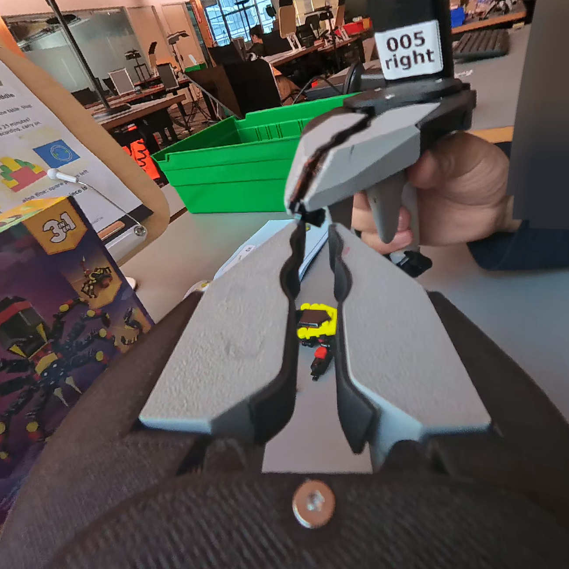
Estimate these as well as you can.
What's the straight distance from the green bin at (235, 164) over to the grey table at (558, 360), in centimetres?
They're about 40.2 centimetres apart.
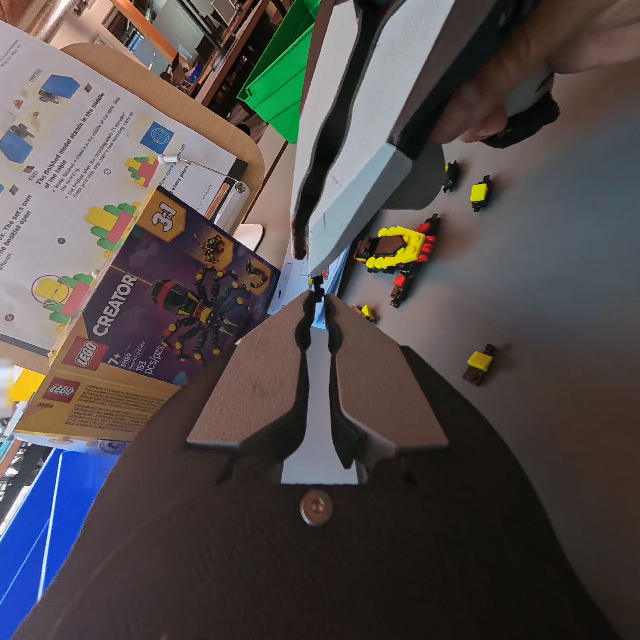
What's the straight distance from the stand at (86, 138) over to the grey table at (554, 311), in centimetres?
They're about 43.2 centimetres apart.
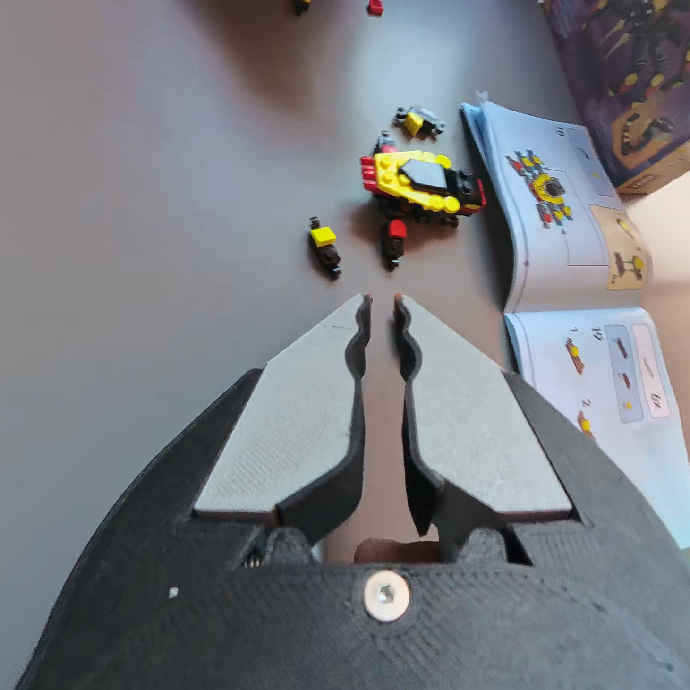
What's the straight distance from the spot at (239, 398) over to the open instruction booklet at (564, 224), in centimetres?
They're about 19.1 centimetres apart.
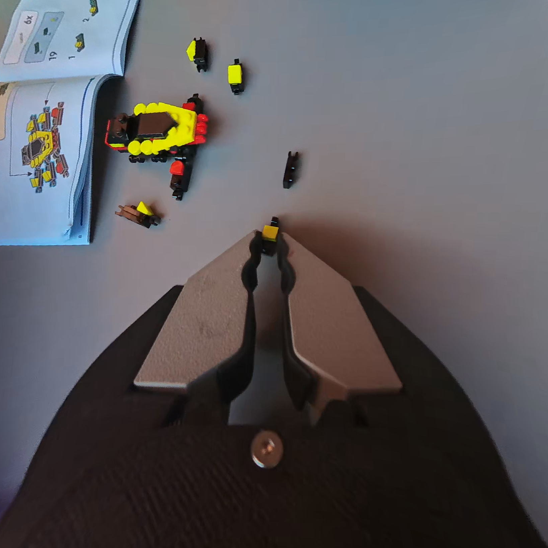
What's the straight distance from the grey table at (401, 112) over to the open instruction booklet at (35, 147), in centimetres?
They're about 23.2 centimetres apart.
